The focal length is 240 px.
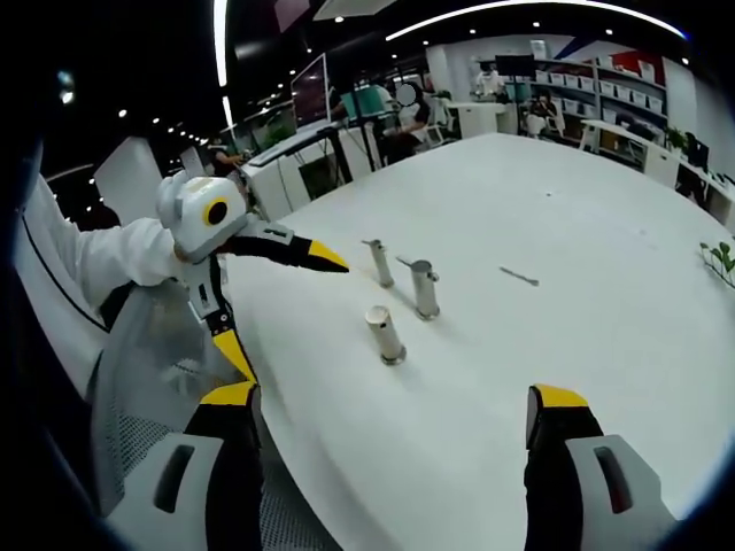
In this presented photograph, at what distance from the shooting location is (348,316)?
0.284 metres

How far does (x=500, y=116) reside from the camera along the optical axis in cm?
268.3

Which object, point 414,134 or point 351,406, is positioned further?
point 414,134

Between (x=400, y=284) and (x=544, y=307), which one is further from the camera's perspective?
(x=400, y=284)

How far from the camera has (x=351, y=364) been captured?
0.234 metres

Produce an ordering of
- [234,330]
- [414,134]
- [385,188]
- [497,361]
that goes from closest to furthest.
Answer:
[234,330] → [497,361] → [385,188] → [414,134]

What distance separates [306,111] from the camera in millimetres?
678

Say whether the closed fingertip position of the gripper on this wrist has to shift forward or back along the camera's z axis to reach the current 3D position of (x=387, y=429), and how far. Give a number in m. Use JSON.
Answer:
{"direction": "forward", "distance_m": 0.051}

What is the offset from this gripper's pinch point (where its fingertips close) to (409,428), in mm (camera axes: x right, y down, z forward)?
(18, 59, 48)

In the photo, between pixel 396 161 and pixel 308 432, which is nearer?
pixel 308 432

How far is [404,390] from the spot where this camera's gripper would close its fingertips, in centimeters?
8.5

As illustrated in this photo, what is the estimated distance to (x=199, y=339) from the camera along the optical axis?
0.268 meters

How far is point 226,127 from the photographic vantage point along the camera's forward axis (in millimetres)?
3479

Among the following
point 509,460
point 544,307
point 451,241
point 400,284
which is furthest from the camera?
point 451,241

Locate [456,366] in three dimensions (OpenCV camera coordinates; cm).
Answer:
(6.8, 7.7, 20.5)

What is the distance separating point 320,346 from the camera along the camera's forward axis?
0.260 metres

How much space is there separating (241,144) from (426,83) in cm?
410.5

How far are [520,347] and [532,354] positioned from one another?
0.014m

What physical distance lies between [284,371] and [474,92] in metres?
5.327

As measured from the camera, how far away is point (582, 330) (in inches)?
7.32

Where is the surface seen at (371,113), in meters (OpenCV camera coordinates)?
(-0.079, -1.271, 1.529)

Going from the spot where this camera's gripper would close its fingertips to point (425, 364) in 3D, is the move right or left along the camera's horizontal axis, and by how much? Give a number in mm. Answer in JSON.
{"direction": "right", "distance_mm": 36}

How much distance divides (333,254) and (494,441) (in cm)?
23.2

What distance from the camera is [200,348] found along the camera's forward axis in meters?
0.263

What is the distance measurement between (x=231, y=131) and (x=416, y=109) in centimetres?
395.3

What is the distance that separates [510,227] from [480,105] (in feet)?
10.763

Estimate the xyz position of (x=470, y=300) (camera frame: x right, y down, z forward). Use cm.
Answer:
(9.8, 2.1, 25.8)
